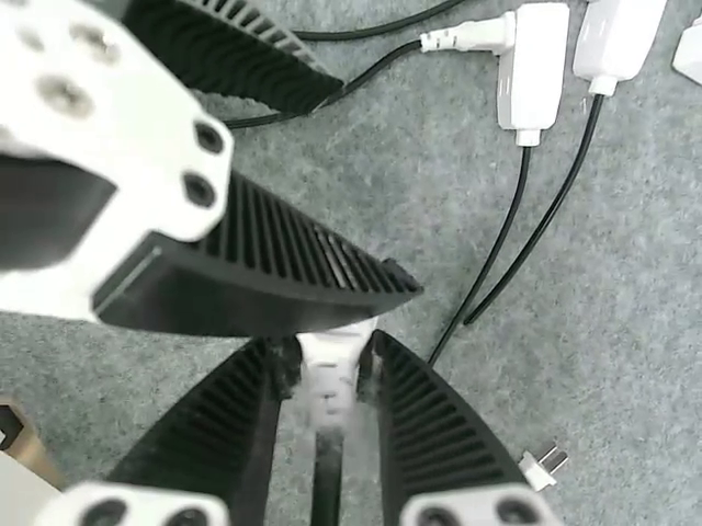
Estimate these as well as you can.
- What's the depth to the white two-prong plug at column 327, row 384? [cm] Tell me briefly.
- The camera is separated from the white two-prong plug at column 327, row 384 by 12.1 centimetres.
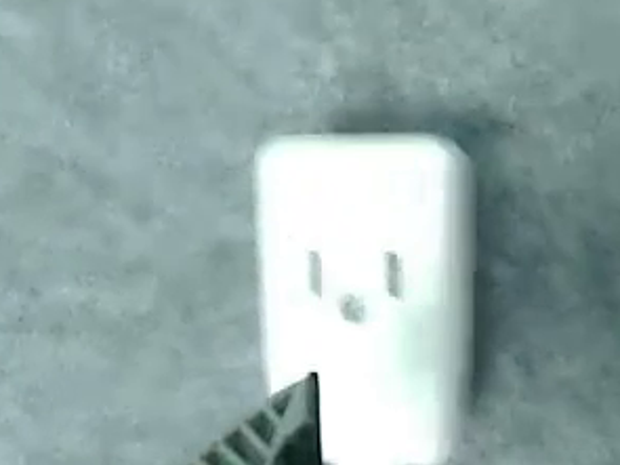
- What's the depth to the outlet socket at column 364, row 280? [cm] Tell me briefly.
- The camera is separated from the outlet socket at column 364, row 280 by 14.2 centimetres.
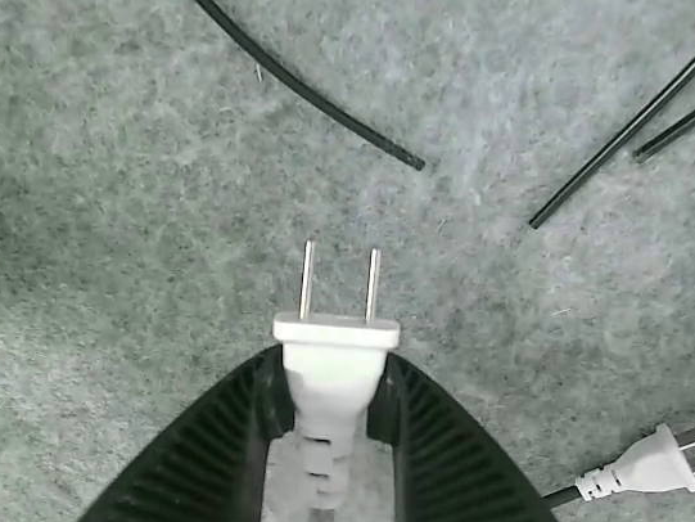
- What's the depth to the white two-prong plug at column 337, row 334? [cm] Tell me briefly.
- The camera is separated from the white two-prong plug at column 337, row 334 by 12.2 centimetres.
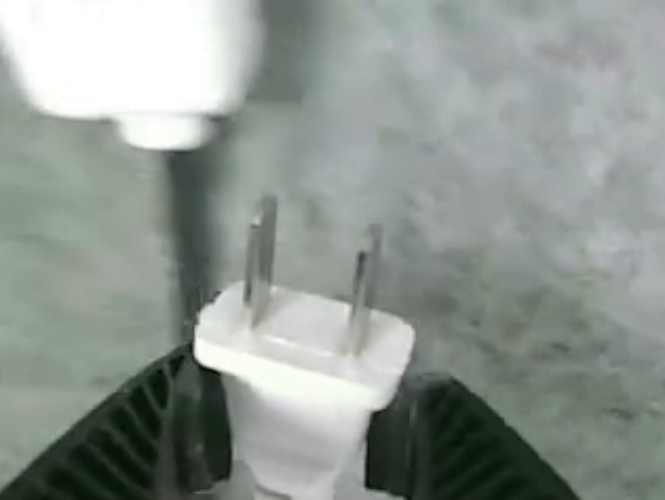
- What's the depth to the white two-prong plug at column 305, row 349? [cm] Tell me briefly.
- The camera is separated from the white two-prong plug at column 305, row 349 by 11.9 centimetres.
